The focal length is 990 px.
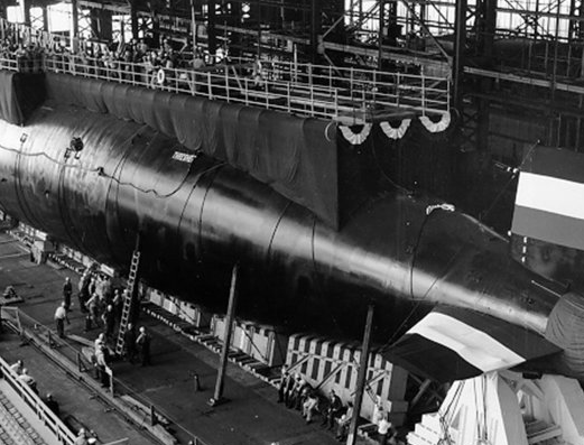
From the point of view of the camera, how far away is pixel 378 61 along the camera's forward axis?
35.1 m

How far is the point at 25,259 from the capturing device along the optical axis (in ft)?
134

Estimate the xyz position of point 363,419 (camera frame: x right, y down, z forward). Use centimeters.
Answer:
(190, 522, 2610)

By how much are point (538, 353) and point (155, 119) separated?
16.1 meters

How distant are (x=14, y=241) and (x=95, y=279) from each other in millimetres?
10742

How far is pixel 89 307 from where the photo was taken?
1285 inches

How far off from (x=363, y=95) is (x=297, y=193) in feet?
10.3

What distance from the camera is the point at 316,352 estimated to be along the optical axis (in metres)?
27.6

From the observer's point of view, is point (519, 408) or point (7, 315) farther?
point (7, 315)

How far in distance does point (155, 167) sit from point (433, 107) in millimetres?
8959

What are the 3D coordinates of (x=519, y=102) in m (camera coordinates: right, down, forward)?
(7.08, -3.73, 31.01)

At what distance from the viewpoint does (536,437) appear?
2281 cm

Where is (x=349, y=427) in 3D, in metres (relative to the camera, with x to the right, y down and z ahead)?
(1.44, 5.17, 24.85)

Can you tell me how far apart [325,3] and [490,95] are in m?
14.8

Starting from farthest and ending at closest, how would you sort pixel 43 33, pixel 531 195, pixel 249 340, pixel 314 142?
pixel 43 33, pixel 249 340, pixel 314 142, pixel 531 195

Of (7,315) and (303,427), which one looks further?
(7,315)

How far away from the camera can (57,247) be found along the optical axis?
132 ft

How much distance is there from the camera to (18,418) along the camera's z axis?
876 inches

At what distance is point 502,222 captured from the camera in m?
31.1

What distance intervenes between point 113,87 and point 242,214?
927 cm

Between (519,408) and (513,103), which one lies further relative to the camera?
(513,103)

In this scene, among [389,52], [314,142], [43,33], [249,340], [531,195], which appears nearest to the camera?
[531,195]

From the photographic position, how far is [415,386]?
2652cm
